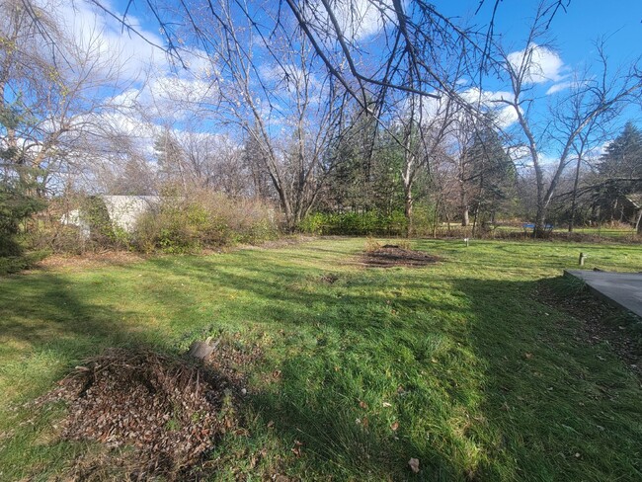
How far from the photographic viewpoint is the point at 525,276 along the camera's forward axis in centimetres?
666

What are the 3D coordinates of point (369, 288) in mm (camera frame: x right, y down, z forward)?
(959, 939, 5391)

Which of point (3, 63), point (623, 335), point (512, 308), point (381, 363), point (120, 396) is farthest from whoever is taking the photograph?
point (3, 63)

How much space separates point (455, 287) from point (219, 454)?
499cm

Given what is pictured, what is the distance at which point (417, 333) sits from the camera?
135 inches

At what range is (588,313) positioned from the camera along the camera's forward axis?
13.5 feet

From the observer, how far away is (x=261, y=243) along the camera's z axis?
1310 centimetres

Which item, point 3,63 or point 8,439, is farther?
point 3,63

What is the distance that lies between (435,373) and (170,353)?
266 centimetres

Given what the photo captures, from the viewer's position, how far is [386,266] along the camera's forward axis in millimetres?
8156

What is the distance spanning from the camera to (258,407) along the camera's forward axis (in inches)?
87.0

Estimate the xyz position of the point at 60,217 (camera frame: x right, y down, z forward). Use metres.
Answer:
(-7.29, -0.65, 7.70)

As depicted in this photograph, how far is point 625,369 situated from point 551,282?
3.33m

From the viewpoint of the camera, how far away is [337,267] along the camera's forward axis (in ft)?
26.5

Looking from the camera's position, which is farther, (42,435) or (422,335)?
(422,335)

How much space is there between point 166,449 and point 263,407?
68 centimetres

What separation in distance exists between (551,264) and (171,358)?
33.2 feet

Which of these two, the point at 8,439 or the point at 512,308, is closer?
the point at 8,439

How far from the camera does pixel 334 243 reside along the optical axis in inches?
581

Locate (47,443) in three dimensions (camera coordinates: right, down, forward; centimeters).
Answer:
(-183, 136, 184)

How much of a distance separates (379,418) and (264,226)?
11902 mm

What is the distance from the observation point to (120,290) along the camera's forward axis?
528 centimetres

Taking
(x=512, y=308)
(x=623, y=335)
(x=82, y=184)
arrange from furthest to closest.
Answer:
(x=82, y=184) → (x=512, y=308) → (x=623, y=335)
